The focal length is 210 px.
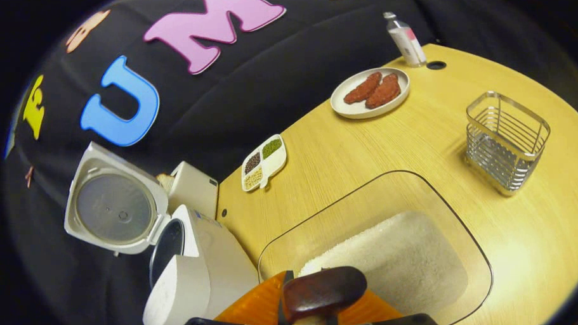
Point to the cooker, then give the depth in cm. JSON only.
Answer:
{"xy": [197, 277], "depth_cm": 17.9}

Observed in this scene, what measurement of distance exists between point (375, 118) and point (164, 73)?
61.1 centimetres

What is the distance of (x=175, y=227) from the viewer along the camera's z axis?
1.127 ft

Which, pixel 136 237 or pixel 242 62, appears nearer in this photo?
pixel 136 237

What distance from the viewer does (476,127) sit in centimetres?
15.1

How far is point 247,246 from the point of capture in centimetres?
40.4

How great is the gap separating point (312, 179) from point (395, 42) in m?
0.46

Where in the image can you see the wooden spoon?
[322,286]

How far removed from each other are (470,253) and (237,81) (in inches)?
27.40

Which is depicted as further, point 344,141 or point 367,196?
point 344,141

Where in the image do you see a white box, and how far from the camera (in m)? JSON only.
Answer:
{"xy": [191, 187], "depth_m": 0.545}

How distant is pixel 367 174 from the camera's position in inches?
12.90

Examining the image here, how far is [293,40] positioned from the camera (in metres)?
0.54

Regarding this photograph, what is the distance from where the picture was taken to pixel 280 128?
71.0cm

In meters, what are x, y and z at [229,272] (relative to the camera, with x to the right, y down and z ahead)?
(-0.086, 0.167, 0.234)

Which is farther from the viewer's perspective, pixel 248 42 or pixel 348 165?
pixel 248 42

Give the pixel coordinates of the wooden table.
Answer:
(539, 229)

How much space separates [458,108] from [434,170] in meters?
0.17

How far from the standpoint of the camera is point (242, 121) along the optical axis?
661mm

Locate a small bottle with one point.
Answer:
[404,39]

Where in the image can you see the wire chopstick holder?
[507,133]

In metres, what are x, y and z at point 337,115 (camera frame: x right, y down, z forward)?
(0.121, -0.139, 0.505)

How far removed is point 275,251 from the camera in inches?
13.26
